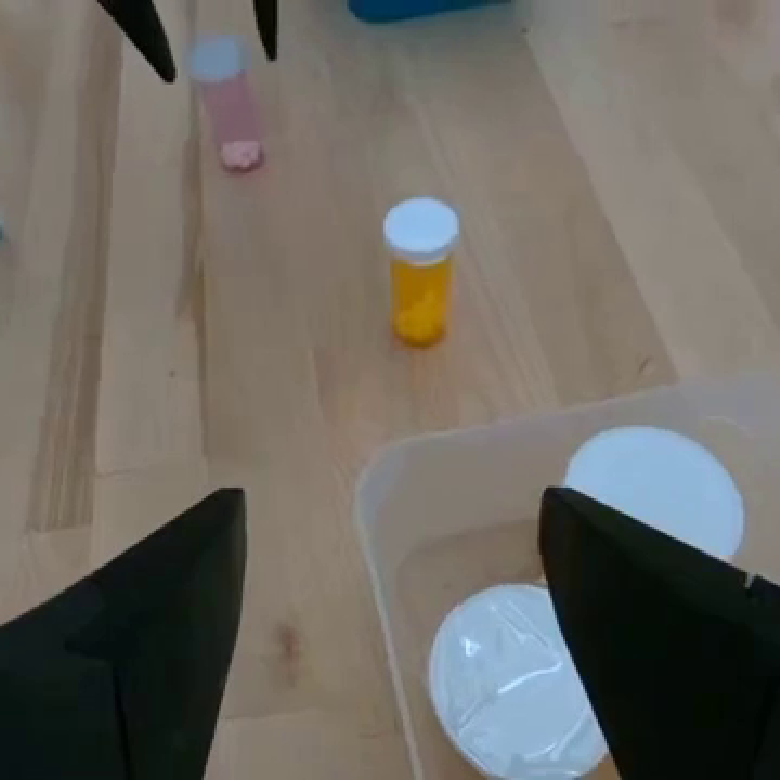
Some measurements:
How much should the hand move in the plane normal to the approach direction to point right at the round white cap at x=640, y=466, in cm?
7.3 cm right; 2.8 cm down
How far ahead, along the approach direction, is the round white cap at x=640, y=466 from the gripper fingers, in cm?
7.1 cm
